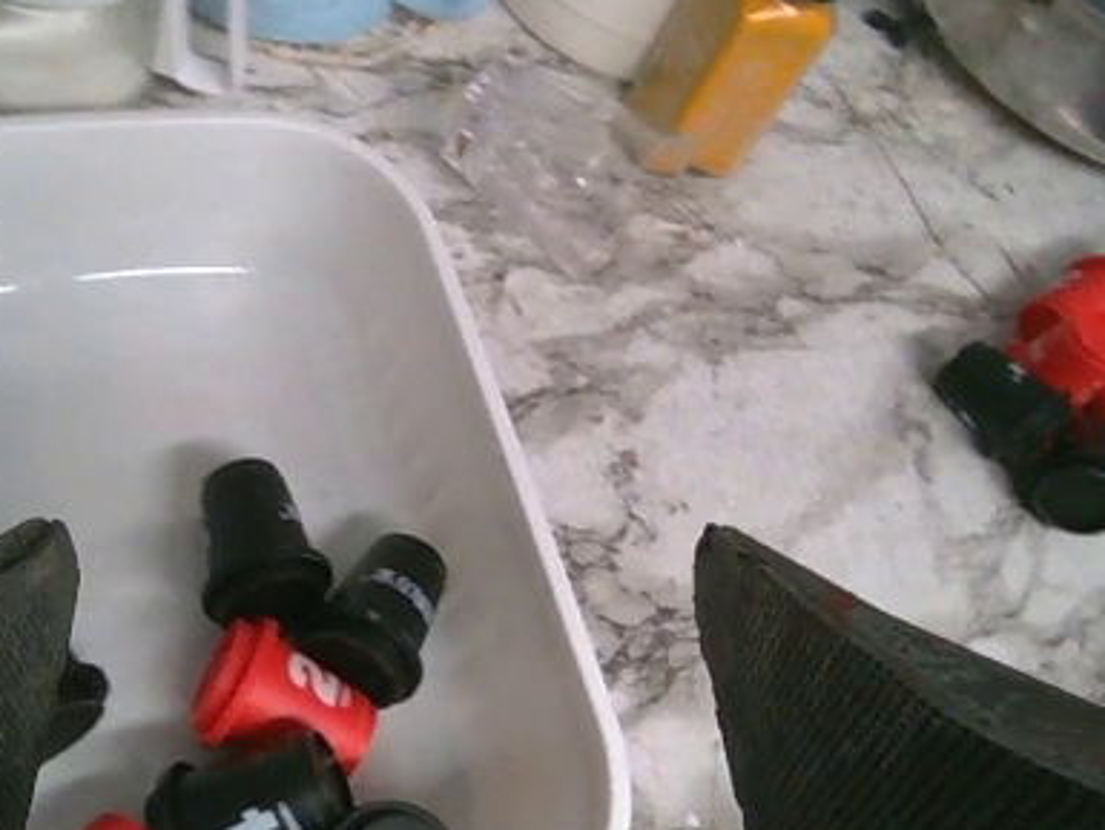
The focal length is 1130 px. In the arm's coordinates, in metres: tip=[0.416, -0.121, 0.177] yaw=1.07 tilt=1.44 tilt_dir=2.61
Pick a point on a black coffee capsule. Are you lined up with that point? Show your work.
Black coffee capsule: pixel (242, 817)
Going straight down, the gripper lands at: (219, 786)
Error right in the picture ≈ 0.005 m
Error up in the picture ≈ -0.007 m
Picture right, in the arm's axes = (cos(yaw), sin(yaw)) = (cos(1.07), sin(1.07)) = (0.480, 0.877)
Picture up, in the arm's axes = (-sin(yaw), cos(yaw)) = (-0.877, 0.480)
Move = error right * picture right + error up * picture up = 0.005 * (0.480, 0.877) + (-0.007) * (-0.877, 0.480) = (0.009, 0.001) m
Goal = tip + move = (0.416, -0.121) + (0.009, 0.001) = (0.425, -0.120) m
Length of the move = sqrt(0.009^2 + 0.001^2) = 0.009 m
Lined up (within 0.02 m)? 0.009 < 0.02, so yes
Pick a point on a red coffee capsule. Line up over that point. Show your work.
Red coffee capsule: pixel (262, 687)
Going straight down, the gripper lands at: (219, 786)
Error right in the picture ≈ 0.009 m
Error up in the picture ≈ 0.024 m
Picture right, in the arm's axes = (cos(yaw), sin(yaw)) = (cos(1.07), sin(1.07)) = (0.480, 0.877)
Picture up, in the arm's axes = (-sin(yaw), cos(yaw)) = (-0.877, 0.480)
Move = error right * picture right + error up * picture up = 0.009 * (0.480, 0.877) + 0.024 * (-0.877, 0.480) = (-0.017, 0.019) m
Goal = tip + move = (0.416, -0.121) + (-0.017, 0.019) = (0.399, -0.102) m
Length of the move = sqrt((-0.017)^2 + 0.019^2) = 0.025 m
Already lined up (within 0.02 m)? 0.025 >= 0.02, so no
